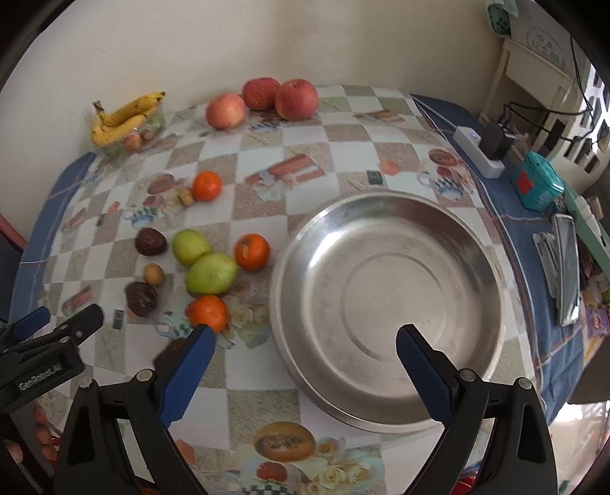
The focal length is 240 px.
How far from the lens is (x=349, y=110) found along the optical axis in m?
0.368

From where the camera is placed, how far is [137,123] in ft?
1.045

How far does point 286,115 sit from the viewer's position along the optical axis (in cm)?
33.1

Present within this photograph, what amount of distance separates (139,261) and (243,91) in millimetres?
346

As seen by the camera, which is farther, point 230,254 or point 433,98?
point 433,98

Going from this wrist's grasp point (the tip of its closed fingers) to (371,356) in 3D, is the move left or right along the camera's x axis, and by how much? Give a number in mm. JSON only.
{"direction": "right", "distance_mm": 59}

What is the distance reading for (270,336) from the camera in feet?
0.665

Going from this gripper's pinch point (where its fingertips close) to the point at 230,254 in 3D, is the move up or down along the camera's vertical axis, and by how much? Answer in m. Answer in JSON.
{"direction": "up", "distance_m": 0.044}

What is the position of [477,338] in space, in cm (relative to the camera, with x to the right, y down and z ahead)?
(17.3, 7.6, 17.7)

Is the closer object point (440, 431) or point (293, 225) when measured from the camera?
point (440, 431)

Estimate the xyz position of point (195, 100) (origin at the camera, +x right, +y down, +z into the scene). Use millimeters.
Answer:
(-254, -377, 407)

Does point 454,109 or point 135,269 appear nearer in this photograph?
point 135,269

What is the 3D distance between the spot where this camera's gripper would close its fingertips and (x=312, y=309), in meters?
0.083

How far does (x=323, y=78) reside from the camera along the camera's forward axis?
15.65 inches

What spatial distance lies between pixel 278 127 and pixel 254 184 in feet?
0.441

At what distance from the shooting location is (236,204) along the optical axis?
27.1cm

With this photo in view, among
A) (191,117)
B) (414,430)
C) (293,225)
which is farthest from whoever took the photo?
(191,117)

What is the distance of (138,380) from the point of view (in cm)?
6.1

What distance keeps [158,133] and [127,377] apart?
472mm

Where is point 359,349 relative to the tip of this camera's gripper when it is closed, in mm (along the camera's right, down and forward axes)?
(48, 41, 65)

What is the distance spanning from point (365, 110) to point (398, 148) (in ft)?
0.467

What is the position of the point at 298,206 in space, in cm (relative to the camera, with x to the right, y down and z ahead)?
(-0.6, -6.3, 26.5)

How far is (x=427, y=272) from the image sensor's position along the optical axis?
223 millimetres

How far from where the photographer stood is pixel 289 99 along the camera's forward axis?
1.007 ft

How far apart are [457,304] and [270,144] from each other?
0.320 m

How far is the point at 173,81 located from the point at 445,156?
57.4 cm

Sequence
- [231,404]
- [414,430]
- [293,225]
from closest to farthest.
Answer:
[414,430], [231,404], [293,225]
